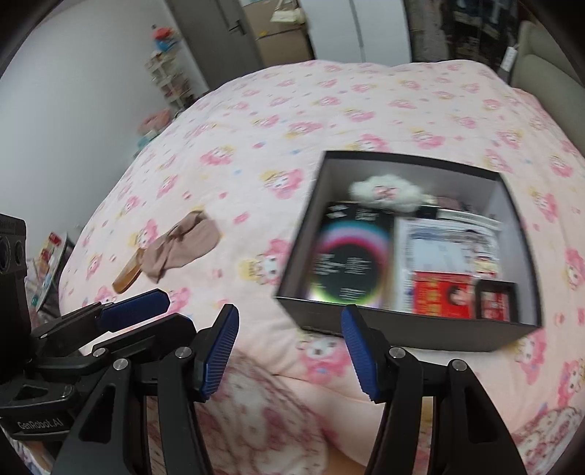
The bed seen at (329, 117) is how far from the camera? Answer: 54.7 centimeters.
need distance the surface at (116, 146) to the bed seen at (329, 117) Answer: 207.3 centimeters.
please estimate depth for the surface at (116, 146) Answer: 149.0 centimeters.
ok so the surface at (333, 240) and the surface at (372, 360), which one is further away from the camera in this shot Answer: The surface at (333, 240).
